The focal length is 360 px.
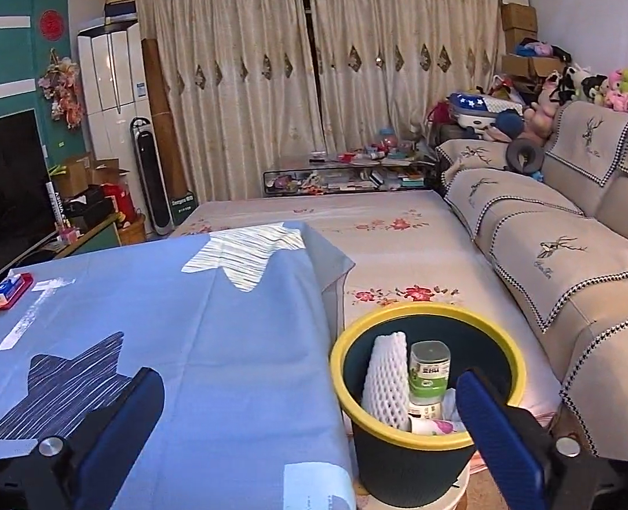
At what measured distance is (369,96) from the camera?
8.941 ft

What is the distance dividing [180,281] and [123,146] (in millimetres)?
2457

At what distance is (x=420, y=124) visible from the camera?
8.822 feet

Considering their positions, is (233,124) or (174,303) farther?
(233,124)

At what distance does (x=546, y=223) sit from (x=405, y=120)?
188.6cm

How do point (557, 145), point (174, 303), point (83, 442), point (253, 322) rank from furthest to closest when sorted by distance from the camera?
1. point (557, 145)
2. point (174, 303)
3. point (253, 322)
4. point (83, 442)

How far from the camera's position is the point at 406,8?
2.26 metres

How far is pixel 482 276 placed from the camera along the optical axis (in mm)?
1409

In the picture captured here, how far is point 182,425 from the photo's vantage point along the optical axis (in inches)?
10.86

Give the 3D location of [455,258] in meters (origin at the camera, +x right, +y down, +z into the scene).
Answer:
(0.658, 0.011, 1.568)

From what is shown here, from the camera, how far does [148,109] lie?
2.47 m

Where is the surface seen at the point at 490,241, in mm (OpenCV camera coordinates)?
(758, -67, 1397)

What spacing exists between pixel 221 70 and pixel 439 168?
6.210ft

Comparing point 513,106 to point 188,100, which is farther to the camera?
point 188,100

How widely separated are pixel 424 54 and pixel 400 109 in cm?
52.1

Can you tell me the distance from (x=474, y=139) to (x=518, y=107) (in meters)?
0.43

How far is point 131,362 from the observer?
1.158ft

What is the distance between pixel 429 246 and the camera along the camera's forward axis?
5.573ft

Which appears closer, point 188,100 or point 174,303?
point 174,303

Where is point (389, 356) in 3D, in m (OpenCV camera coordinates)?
(0.094, 0.126, 0.424)

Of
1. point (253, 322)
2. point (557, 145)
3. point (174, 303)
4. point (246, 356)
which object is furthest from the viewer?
point (557, 145)

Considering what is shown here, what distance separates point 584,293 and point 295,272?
838 millimetres

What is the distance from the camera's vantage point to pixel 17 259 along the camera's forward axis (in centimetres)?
157.1
